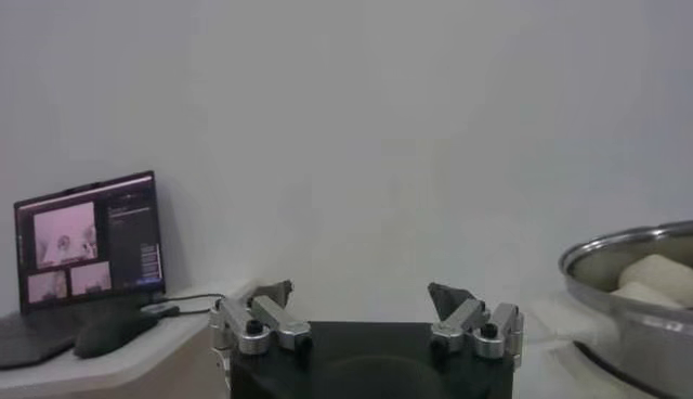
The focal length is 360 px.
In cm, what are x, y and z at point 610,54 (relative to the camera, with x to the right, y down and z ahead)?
(43.7, -24.3, 58.8)

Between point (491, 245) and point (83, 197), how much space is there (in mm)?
809

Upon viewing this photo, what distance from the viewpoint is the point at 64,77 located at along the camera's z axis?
0.763m

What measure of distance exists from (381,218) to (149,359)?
419mm

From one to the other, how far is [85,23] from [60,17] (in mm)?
63

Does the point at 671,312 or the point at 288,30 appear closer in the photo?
the point at 671,312

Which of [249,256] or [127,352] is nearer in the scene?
[127,352]

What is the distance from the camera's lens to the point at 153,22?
722 mm

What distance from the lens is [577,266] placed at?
421 millimetres

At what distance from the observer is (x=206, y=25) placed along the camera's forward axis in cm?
70.3

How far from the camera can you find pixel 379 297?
67.8 cm

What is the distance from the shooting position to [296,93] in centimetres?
68.1

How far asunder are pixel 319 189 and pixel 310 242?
0.105 metres

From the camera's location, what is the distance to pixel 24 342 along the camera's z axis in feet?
1.737

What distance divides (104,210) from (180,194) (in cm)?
15.2

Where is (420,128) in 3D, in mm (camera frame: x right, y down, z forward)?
(132, -132, 648)

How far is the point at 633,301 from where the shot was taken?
0.907 ft

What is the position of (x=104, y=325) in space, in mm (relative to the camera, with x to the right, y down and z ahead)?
(-320, 163, 462)

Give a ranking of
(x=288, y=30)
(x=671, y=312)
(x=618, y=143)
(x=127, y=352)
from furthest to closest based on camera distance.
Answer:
(x=288, y=30)
(x=618, y=143)
(x=127, y=352)
(x=671, y=312)

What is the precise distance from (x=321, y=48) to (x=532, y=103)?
392 mm

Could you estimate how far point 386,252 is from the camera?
0.671 meters

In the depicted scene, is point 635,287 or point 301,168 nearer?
point 635,287

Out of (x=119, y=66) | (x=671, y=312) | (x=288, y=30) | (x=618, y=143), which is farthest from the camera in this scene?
(x=119, y=66)
